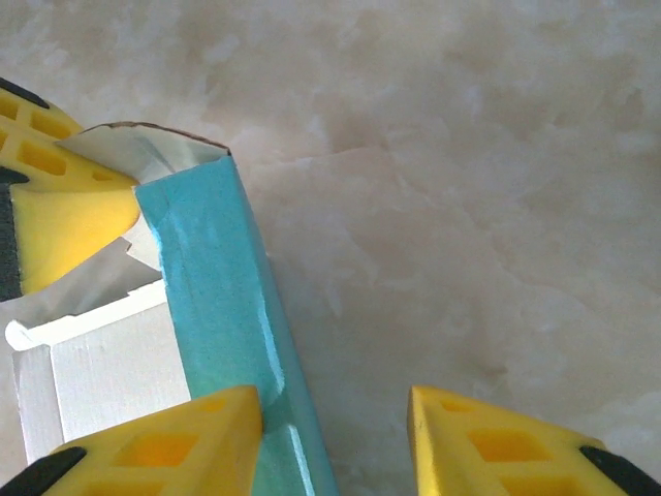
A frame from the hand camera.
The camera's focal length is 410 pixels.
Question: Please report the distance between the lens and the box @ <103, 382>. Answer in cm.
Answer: 24.7 centimetres

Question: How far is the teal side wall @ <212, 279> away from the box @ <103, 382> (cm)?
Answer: 19.8 centimetres

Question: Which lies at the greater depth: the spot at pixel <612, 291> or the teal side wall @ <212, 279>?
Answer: the spot at pixel <612, 291>

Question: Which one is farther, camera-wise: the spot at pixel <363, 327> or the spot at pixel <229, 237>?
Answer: the spot at pixel <363, 327>

